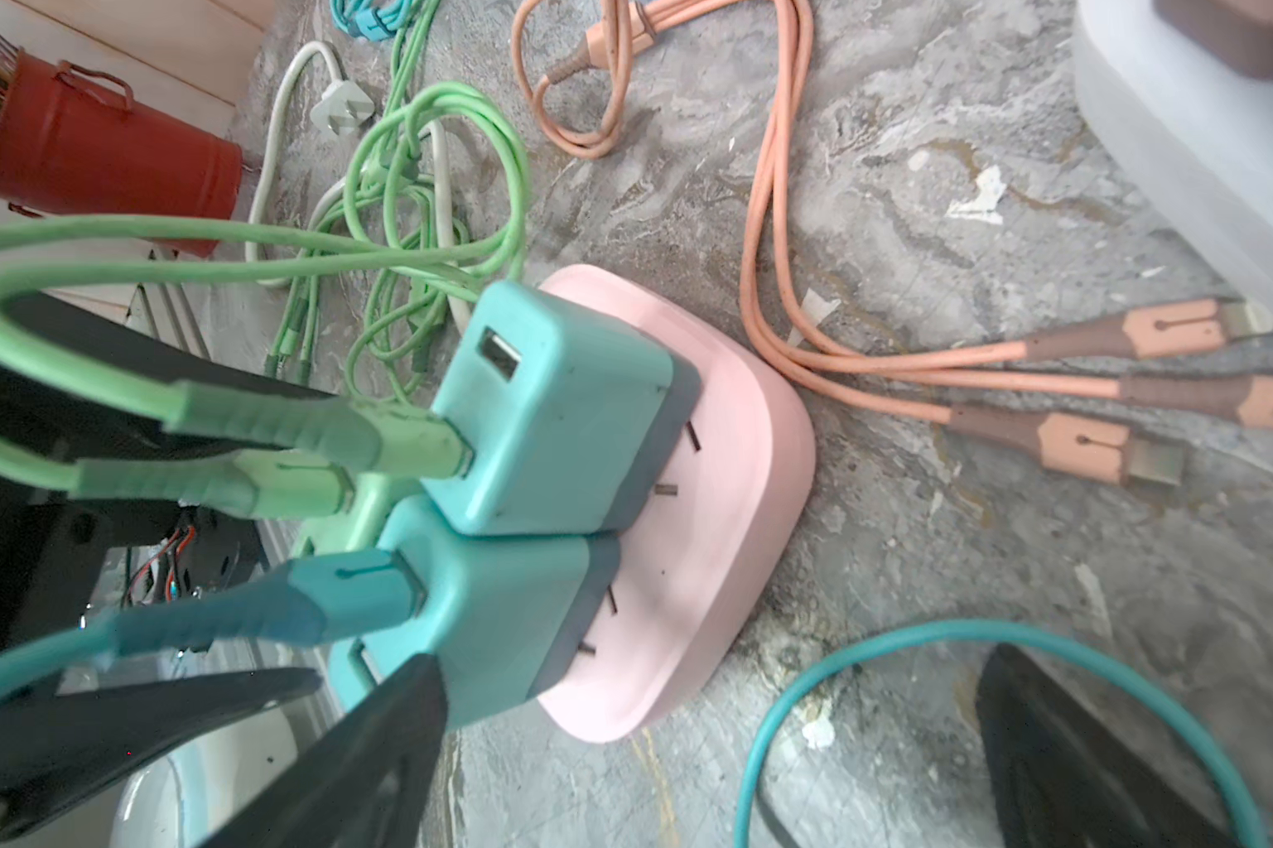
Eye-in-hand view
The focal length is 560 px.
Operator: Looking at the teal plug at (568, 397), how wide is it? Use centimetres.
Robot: It measures about 4.7 cm.
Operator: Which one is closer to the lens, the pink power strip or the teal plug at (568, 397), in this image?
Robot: The teal plug sits closer.
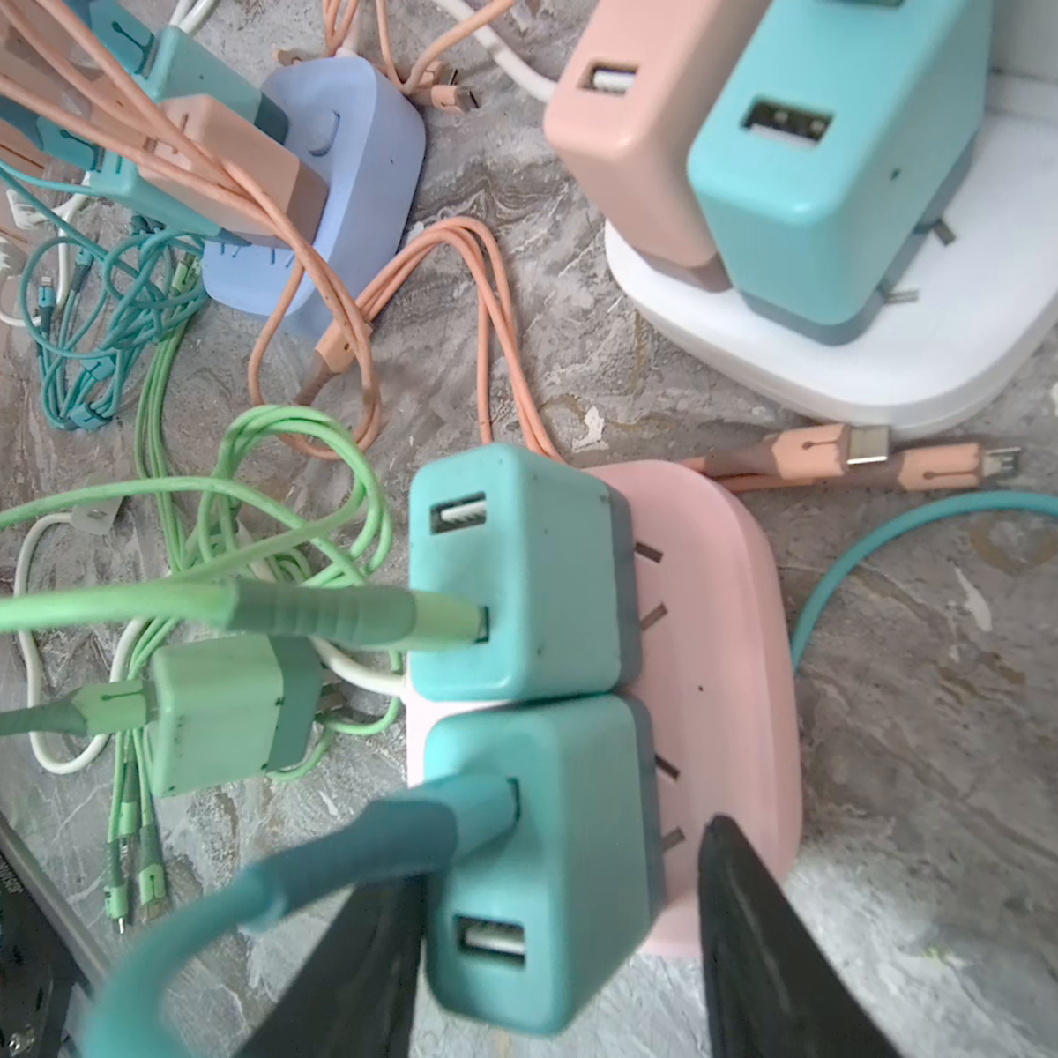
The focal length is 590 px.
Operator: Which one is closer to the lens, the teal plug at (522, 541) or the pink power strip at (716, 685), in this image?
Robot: The teal plug sits closer.
